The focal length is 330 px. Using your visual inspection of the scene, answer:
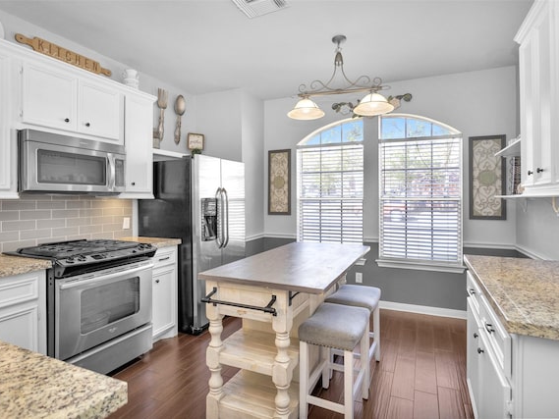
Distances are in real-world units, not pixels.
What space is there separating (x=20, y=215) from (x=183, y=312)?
5.53ft

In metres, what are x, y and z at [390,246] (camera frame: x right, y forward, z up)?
(1.40, 4.10, -0.47)

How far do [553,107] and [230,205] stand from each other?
2.98 metres

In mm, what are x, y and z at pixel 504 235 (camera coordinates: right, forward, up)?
(2519, 3618, -286)

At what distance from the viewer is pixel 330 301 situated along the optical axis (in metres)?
2.52

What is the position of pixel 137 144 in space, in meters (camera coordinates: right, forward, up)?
(-1.40, 3.23, 0.64)

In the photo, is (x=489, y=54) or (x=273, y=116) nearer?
(x=489, y=54)

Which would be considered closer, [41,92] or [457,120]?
[41,92]

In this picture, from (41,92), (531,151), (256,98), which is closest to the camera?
(531,151)

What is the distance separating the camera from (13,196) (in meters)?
2.29

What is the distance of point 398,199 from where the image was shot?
4043mm

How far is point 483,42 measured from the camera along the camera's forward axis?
120 inches

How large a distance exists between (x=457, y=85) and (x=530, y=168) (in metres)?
2.18

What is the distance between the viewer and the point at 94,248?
2.57 m

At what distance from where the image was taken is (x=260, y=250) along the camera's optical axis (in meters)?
4.89

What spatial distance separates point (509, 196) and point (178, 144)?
364 centimetres

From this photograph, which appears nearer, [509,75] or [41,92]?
[41,92]

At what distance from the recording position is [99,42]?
120 inches

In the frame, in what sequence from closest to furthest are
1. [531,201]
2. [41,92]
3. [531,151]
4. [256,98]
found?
[531,151], [41,92], [531,201], [256,98]

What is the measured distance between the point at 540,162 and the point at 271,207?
341 centimetres

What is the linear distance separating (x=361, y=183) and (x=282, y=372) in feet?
9.71

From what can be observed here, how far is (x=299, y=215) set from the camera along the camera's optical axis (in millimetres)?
4637

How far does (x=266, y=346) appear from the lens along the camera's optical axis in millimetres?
2077
